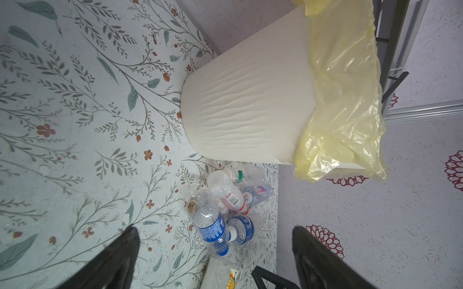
**Question:** To get to the blue-capped bottle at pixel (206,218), what vertical direction in the photo does the yellow bag at pixel (343,134) need to move in?
**Answer:** down

**Question:** Across the image, toward the blue-capped bottle, which way does the yellow bag at pixel (343,134) need to go? Left or right?
**Answer:** left

**Question:** If the robot picked up the yellow bag at pixel (343,134) and carried it to the blue-capped bottle, would that object end up farther from the camera or closer to it than where it started?
**Answer:** farther

**Question:** If the gripper fingers can only open to 88 millimetres, is the blue-capped bottle too wide to fit between them? (Y/N)
**Answer:** N.

